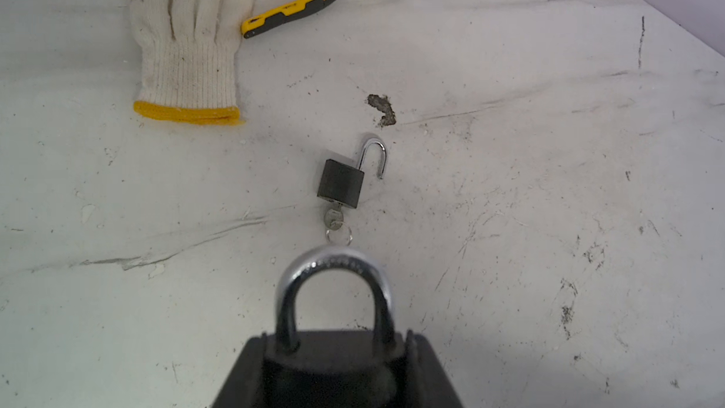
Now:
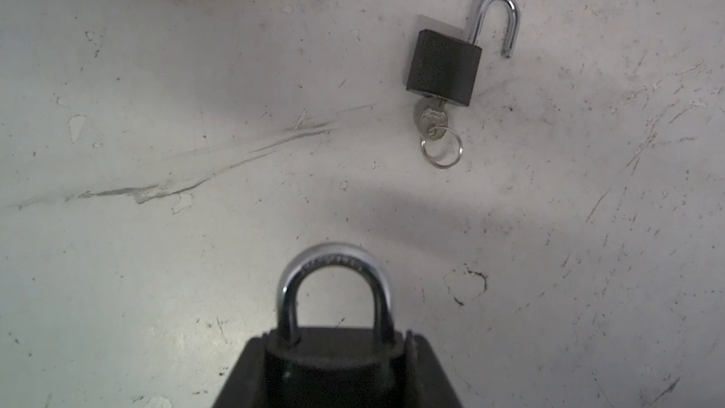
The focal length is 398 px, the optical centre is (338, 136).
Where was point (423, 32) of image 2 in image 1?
[328, 160]
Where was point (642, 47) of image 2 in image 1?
[463, 176]
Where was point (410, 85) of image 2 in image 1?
[319, 193]
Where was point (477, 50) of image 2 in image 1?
[361, 173]
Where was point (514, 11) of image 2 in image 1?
[384, 150]
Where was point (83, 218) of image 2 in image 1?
[80, 280]
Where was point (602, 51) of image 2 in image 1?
[439, 177]
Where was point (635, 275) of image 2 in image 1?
[469, 329]
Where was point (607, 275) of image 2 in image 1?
[451, 330]
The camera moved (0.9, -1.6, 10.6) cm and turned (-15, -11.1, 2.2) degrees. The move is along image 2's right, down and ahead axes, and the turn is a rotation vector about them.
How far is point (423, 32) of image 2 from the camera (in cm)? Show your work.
In image 1: (328, 160)
Lens distortion: small, but non-square pixels can throw off triangulation
Depth ≈ 19.0 cm
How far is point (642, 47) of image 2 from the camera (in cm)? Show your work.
In image 1: (463, 176)
Lens distortion: small
With the camera's turn undone = (463, 176) rotated by (15, 11.1, -2.2) degrees = (556, 63)
Shift in x = 556 − 642 = -86 px
Pixels from centre = 556 − 338 = 218 px
Depth = (focal length × move right − pixels from centre × move ahead) / shift = (398 × 0.9 − 218 × 10.6) / (-86) = (358.2 − 2310.8) / (-86) = -1952.6 / (-86) = 22.7 cm
